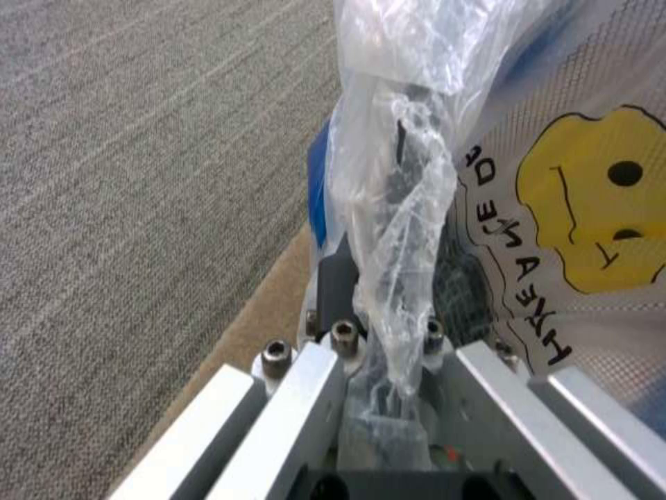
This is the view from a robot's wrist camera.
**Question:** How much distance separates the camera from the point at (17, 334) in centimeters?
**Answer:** 33.8

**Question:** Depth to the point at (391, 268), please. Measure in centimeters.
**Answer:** 10.2

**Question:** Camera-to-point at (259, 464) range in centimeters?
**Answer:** 6.4

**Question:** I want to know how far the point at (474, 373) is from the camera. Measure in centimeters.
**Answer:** 8.4

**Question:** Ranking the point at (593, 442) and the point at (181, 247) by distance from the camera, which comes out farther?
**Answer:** point at (181, 247)

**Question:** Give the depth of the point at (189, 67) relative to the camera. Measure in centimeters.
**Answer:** 56.6

